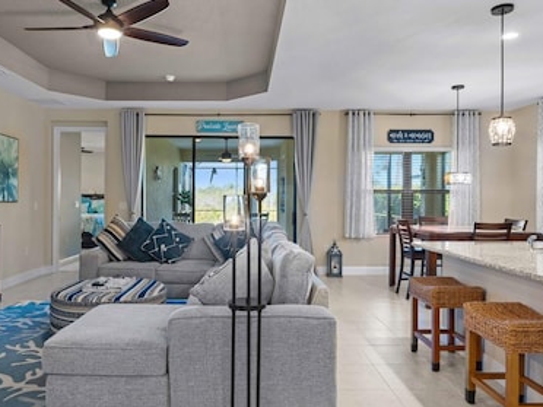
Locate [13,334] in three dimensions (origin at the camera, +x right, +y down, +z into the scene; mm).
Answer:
(-2296, 1166, 3805)

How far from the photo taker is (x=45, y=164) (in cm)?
696

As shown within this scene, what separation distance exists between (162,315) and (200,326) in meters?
0.51

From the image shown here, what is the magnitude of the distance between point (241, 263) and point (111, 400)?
100 centimetres

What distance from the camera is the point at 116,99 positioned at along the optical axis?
660 cm

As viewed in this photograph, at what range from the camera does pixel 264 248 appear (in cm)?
313

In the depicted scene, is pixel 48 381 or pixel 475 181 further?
pixel 475 181

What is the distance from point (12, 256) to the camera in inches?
237

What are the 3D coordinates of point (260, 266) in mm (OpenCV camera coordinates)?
(-62, 328, 2307)

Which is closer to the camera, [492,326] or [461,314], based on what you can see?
[492,326]

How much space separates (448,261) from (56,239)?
591cm

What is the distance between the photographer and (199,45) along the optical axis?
198 inches

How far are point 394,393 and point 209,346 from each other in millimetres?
1356

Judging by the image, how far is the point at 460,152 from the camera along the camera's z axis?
755 cm

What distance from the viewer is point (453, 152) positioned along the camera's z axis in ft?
24.9

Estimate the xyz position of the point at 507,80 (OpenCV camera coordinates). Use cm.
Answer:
(292, -153, 561)

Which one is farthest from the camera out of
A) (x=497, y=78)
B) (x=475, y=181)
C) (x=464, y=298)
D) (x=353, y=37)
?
(x=475, y=181)

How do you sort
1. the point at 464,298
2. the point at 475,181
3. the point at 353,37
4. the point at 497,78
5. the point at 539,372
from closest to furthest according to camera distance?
the point at 539,372 → the point at 464,298 → the point at 353,37 → the point at 497,78 → the point at 475,181

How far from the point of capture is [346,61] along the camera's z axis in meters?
4.80

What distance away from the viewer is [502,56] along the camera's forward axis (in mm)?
4647

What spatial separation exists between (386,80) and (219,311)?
13.9ft

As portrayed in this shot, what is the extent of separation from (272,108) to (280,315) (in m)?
5.39

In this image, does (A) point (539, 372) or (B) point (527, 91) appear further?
(B) point (527, 91)
